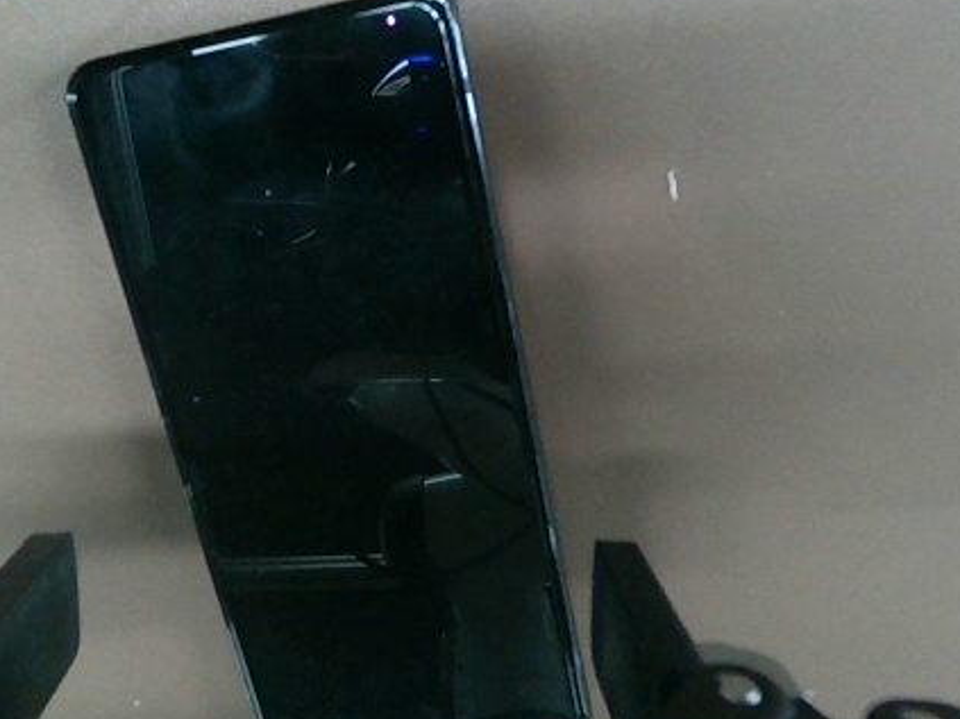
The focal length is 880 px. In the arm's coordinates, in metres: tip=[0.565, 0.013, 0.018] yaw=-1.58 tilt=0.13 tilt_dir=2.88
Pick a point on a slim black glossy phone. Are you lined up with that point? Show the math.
Slim black glossy phone: pixel (287, 168)
Spot straight below the gripper: (345, 540)
Error right in the picture ≈ -0.008 m
Error up in the picture ≈ 0.074 m
Picture right, in the arm's axes = (cos(yaw), sin(yaw)) = (cos(-1.58), sin(-1.58)) = (-0.009, -1.000)
Picture up, in the arm's axes = (-sin(yaw), cos(yaw)) = (1.000, -0.009)
Move = error right × picture right + error up × picture up = -0.008 × (-0.009, -1.000) + 0.074 × (1.000, -0.009) = (0.074, 0.007) m
Target = tip + move = (0.565, 0.013) + (0.074, 0.007) = (0.639, 0.020) m
Length of the move = √(0.074² + 0.007²) = 0.074 m
Lined up (within 0.02 m)? 0.074 ≥ 0.02, so no
